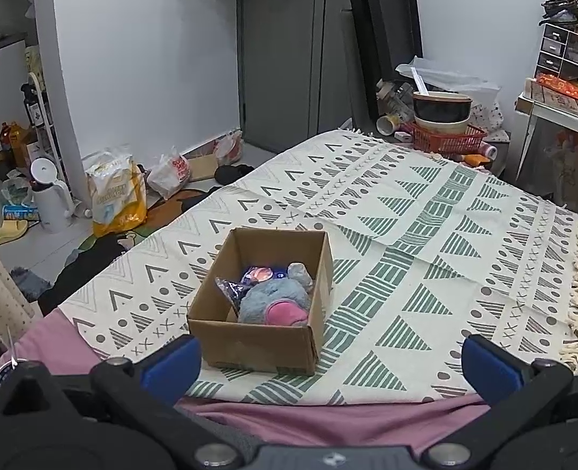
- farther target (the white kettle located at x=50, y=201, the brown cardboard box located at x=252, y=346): white kettle
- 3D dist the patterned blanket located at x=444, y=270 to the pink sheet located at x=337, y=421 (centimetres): 32.8
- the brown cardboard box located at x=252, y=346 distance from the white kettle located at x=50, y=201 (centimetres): 138.2
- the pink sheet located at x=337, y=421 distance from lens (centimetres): 43.4
